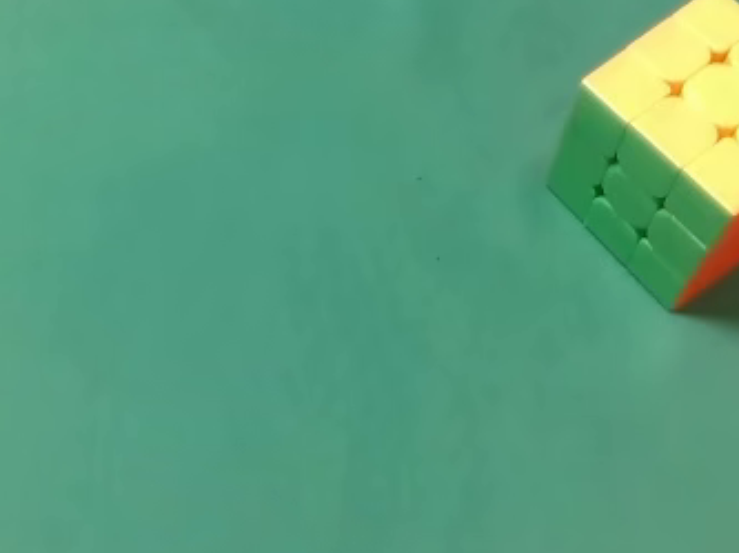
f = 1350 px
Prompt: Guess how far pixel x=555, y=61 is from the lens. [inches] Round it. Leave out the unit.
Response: 16

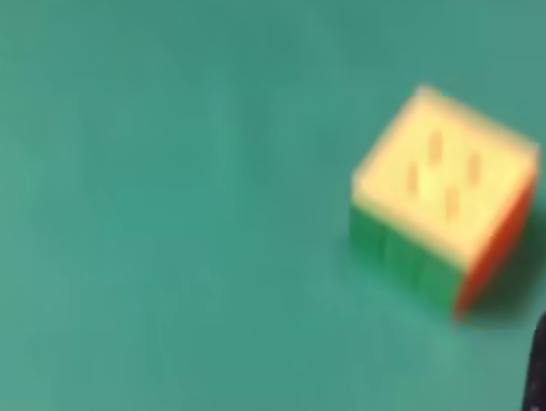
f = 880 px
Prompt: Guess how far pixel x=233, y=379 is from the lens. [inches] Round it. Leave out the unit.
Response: 14

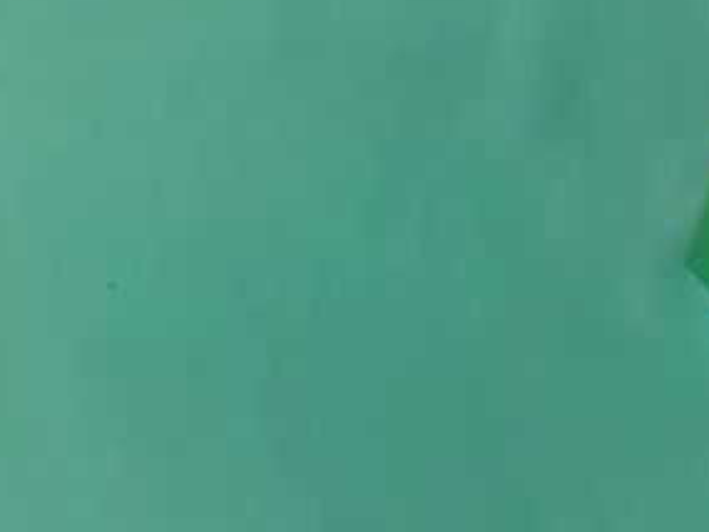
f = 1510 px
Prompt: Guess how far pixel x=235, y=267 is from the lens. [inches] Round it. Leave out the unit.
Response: 15

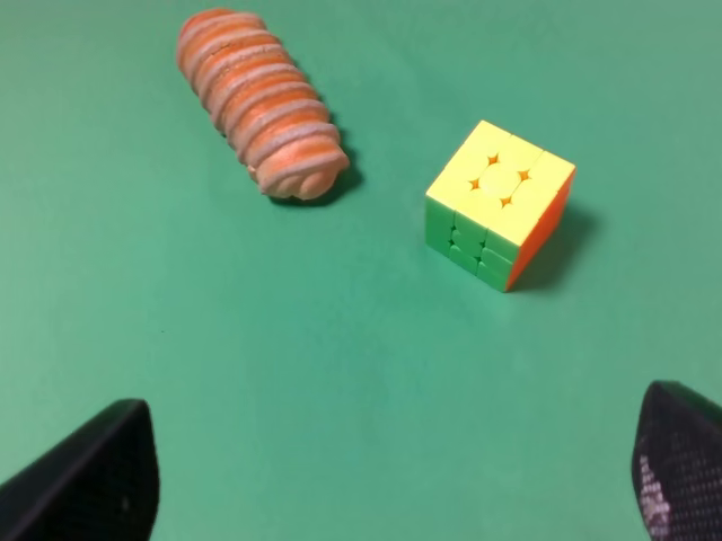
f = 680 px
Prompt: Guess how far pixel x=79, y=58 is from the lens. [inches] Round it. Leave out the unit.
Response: 17

